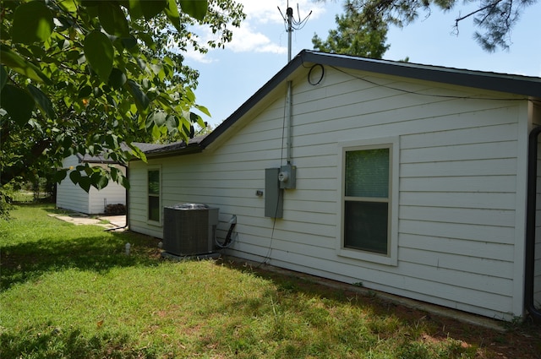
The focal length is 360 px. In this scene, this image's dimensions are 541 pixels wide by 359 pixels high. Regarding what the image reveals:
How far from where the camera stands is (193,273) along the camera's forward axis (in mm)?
5562

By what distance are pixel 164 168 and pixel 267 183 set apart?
13.9ft

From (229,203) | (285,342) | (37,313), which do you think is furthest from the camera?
(229,203)

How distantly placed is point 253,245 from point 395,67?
12.9 feet

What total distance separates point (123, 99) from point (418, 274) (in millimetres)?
3760

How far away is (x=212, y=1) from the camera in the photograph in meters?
10.0

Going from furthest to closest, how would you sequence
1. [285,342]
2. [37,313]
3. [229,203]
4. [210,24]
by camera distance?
[210,24], [229,203], [37,313], [285,342]

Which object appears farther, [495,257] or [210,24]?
[210,24]

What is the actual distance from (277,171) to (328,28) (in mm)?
19707

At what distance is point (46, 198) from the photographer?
24.0 meters

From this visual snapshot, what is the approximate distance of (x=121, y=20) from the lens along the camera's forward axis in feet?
3.86

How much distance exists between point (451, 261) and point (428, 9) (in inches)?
280

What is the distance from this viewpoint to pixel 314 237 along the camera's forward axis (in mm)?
5523

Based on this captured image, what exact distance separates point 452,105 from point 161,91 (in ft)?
10.8

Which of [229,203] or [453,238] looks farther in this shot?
[229,203]

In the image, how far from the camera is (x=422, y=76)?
13.5 feet

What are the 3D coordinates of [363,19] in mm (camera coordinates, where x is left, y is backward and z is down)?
(-2356, -9039, -4050)

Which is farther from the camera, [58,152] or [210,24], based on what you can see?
[210,24]

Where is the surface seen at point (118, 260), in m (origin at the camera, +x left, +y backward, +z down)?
(2.75, -6.51, 1.47)

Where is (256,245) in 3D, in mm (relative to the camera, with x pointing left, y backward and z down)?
(257, -6594, 1213)

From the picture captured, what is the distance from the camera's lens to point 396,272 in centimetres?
447

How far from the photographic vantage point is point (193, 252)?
6734 mm

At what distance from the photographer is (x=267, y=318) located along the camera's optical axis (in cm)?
372
